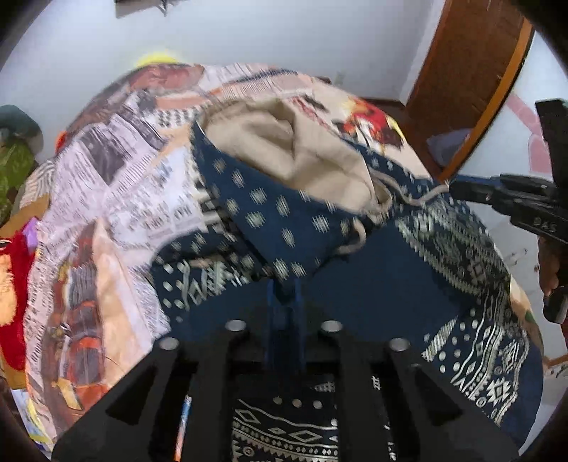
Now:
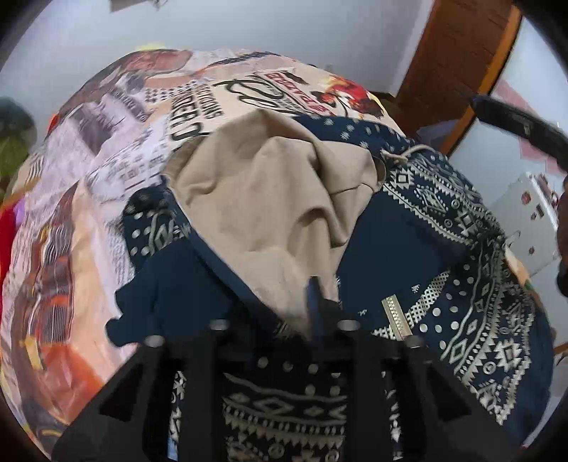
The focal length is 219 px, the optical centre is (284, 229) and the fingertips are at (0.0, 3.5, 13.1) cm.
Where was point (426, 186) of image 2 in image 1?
[445, 234]
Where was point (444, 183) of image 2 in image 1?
[461, 230]
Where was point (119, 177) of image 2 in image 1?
[142, 224]
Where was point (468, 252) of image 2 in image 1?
[475, 300]
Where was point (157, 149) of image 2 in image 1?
[180, 198]
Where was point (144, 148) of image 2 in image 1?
[166, 194]
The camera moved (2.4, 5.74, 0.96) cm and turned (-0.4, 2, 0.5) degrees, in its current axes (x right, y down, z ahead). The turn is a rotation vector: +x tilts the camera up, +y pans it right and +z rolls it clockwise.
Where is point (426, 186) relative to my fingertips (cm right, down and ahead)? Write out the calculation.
Same point in image 1: (445, 234)
Lens distortion: too large to triangulate
Estimated depth ≈ 22.7 cm
Right of the camera ≈ 17.7 cm
Down from the camera ≈ -5.4 cm
From the fingertips = (right, down, depth) − fingertips = (17.7, -5.4, 22.7) − (0.0, 3.5, 13.1) = (17.7, -8.9, 9.6) cm
Between the fingers? no
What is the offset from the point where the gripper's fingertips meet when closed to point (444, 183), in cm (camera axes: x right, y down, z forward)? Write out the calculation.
Same point in image 1: (461, 230)
Lens distortion: too large to triangulate
Estimated depth ≈ 22.4 cm
Right of the camera ≈ 20.8 cm
Down from the camera ≈ -5.9 cm
From the fingertips = (right, down, depth) − fingertips = (20.8, -5.9, 22.4) − (0.0, 3.5, 13.1) = (20.8, -9.4, 9.3) cm
Between the fingers? no
